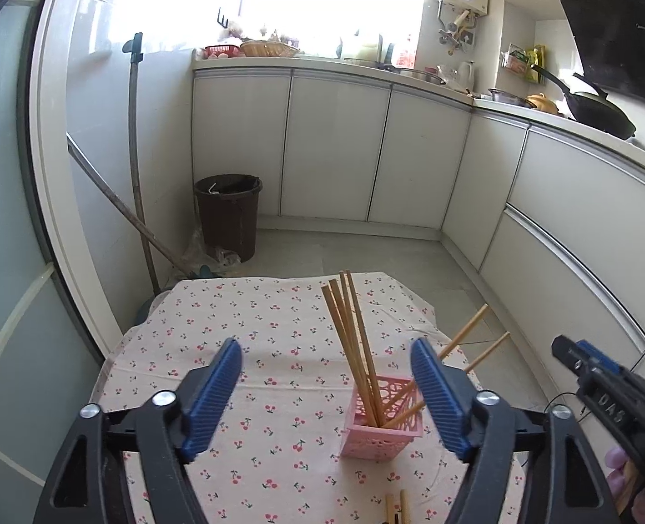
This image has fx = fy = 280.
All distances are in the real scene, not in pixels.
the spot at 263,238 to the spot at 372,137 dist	25.6 inches
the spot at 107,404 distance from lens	11.1 inches
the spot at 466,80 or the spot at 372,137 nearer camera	the spot at 372,137
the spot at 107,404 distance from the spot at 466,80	78.4 inches
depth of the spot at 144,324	17.2 inches
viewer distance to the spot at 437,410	3.2 inches
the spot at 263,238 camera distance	49.0 inches
